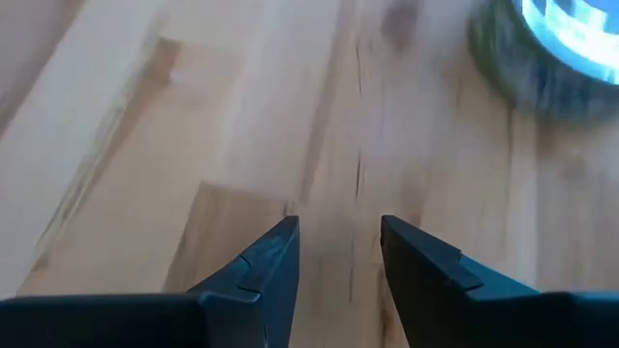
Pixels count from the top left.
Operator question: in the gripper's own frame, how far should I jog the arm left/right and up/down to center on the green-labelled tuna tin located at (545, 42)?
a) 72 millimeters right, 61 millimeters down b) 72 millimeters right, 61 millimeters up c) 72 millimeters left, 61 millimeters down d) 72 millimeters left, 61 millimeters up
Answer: b)
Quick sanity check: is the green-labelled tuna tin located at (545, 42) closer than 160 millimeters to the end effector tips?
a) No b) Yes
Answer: b)
